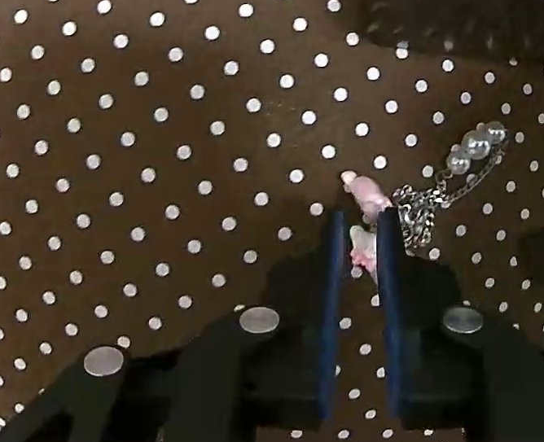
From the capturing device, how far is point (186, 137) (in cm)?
15.4

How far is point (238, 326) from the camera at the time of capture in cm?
8.6

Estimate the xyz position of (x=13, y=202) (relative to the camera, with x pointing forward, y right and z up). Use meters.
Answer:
(0.150, -0.085, 0.001)

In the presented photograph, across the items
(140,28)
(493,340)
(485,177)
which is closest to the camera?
(493,340)

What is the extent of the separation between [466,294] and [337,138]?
0.259 ft

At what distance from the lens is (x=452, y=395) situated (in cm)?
7.0

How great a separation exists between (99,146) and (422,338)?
0.370 ft

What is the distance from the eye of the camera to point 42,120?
146 millimetres

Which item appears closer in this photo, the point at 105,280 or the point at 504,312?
the point at 105,280

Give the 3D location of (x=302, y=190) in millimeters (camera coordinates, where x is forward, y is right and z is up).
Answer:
(162, 10, 10)

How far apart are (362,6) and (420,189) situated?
0.217 feet

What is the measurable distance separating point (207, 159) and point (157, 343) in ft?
0.21

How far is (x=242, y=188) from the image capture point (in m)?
0.16

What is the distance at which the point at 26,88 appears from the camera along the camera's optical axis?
5.65 inches

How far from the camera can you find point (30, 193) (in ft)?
0.49

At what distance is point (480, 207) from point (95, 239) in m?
0.14

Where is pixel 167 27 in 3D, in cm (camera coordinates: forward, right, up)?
(14.6, -3.4, 5.9)

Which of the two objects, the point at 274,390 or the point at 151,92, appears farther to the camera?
the point at 151,92

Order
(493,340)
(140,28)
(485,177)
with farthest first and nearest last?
(485,177)
(140,28)
(493,340)

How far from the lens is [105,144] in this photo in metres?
0.15

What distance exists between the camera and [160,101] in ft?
0.49

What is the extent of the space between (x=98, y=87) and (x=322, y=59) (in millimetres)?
74
